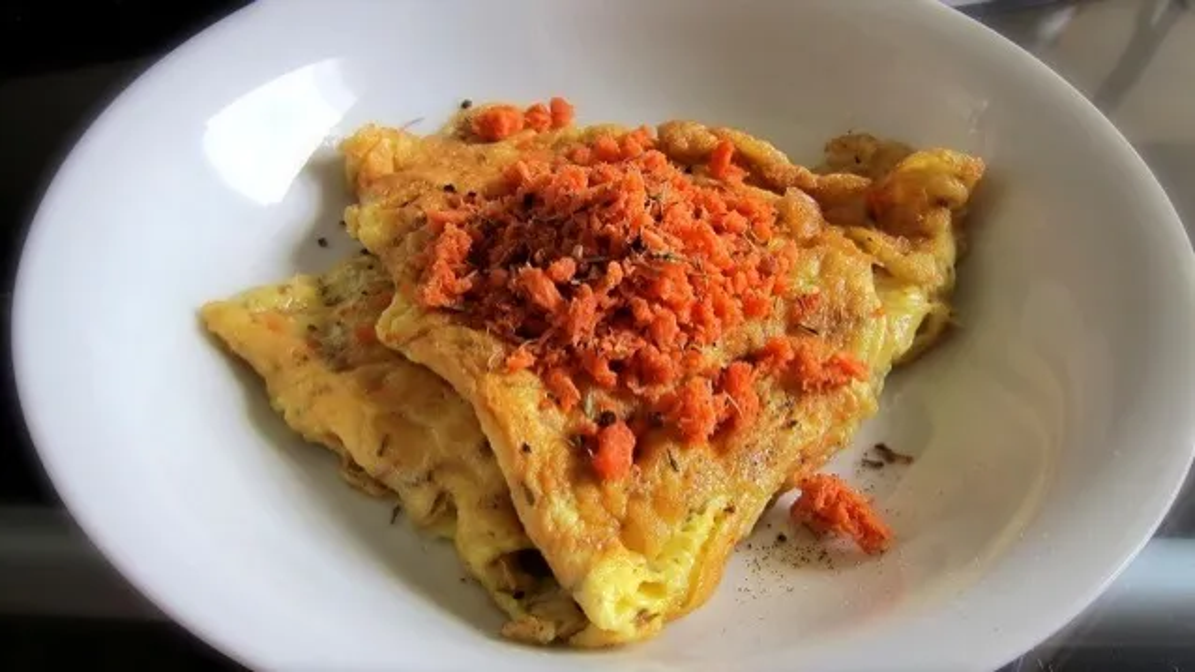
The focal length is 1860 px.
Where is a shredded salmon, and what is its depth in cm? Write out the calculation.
Pixel: (622, 276)
Edge pixels: (431, 212), (862, 373)
Apparent size = √((862 − 431)² + (373 − 212)²) = 460 px
True size ≈ 9.2 cm
Depth = focal length × true size ÷ apparent size = 1860 × 9.2 ÷ 460 = 37.2 cm
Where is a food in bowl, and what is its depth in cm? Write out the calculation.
Pixel: (609, 341)
Edge pixels: (272, 392), (946, 296)
Apparent size = √((946 − 272)² + (392 − 296)²) = 681 px
True size ≈ 13.7 cm
Depth = focal length × true size ÷ apparent size = 1860 × 13.7 ÷ 681 = 37.4 cm
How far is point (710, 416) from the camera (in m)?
0.36
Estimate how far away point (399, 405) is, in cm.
37.5
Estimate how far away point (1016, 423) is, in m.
0.39
